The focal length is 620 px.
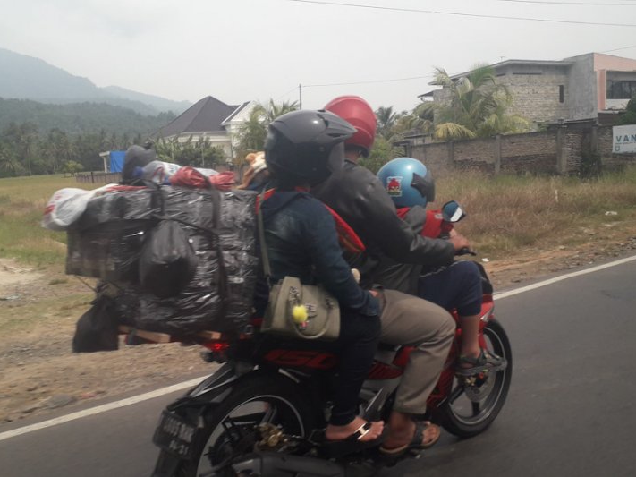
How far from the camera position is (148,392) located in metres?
4.33

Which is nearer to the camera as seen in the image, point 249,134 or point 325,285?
point 325,285

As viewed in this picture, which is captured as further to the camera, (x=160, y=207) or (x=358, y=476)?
(x=358, y=476)

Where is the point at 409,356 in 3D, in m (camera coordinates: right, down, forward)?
(0.42, 0.54, 2.87)

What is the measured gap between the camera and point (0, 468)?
332 centimetres

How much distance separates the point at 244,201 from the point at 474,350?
4.86 feet

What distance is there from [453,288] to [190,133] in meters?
38.8

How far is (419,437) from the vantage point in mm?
2953

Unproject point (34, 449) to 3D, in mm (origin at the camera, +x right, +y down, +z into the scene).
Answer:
(-1614, 1201, 3524)

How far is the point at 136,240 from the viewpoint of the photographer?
2206 millimetres

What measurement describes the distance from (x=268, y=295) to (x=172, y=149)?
25.9 m

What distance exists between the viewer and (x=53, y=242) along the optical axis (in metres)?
15.6

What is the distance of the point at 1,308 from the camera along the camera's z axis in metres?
8.20

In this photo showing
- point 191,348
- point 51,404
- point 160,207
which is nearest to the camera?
point 160,207

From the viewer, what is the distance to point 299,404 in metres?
2.68

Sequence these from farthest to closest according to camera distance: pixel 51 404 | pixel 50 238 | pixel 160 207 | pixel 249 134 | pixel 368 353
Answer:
pixel 249 134
pixel 50 238
pixel 51 404
pixel 368 353
pixel 160 207

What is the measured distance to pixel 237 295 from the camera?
90.3 inches

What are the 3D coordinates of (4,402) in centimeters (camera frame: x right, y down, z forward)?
(-220, 115, 433)

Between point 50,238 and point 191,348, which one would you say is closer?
point 191,348

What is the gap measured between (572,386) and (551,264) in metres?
4.32

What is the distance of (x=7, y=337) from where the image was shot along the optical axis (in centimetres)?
618

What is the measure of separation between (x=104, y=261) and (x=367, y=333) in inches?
42.7

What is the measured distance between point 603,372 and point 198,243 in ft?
10.7
